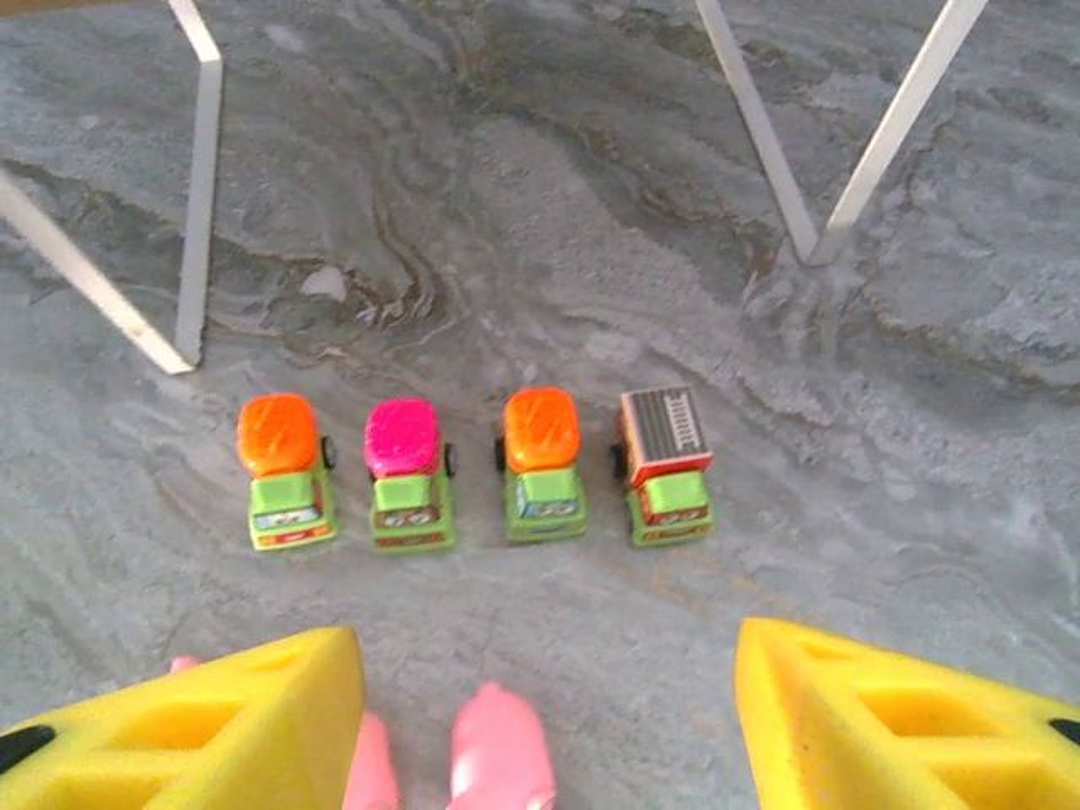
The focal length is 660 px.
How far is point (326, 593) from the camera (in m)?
0.241
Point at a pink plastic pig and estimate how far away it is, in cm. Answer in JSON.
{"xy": [500, 772], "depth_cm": 19.5}
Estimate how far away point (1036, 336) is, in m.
0.281
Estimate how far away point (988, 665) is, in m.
0.226
